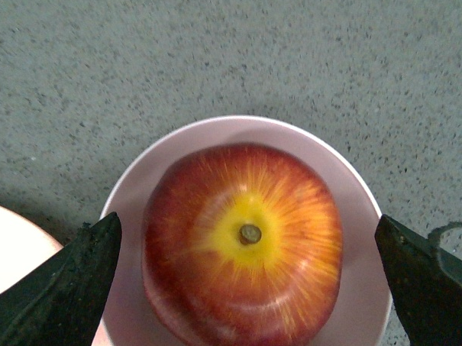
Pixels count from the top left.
offset from gripper axis to the bowl @ 359,333 = right 4 centimeters, down 4 centimeters
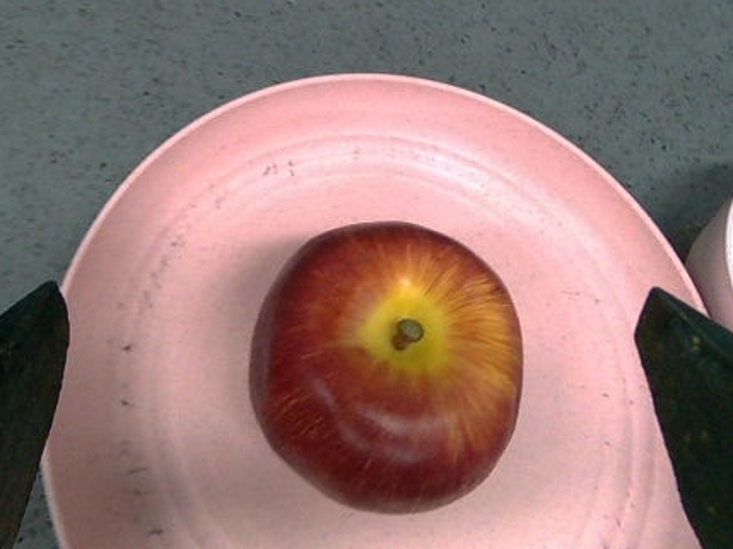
offset from gripper axis to the apple @ 388,351 = right 2 centimeters, down 5 centimeters
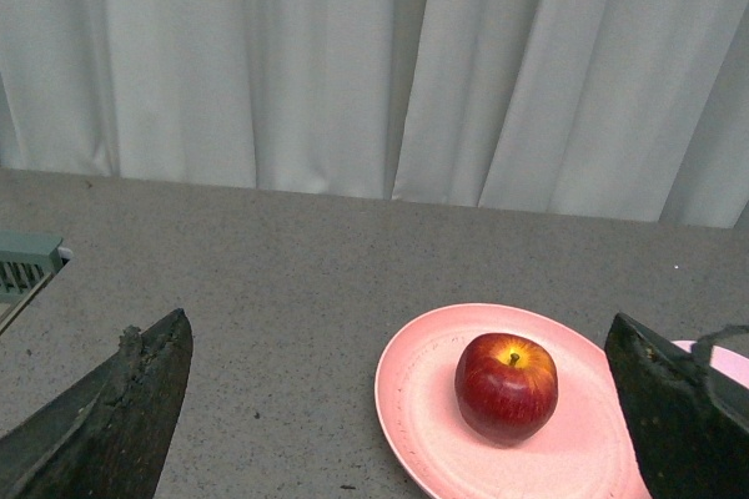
offset from gripper axis to the apple @ 506,373 = right 11 centimeters, down 20 centimeters
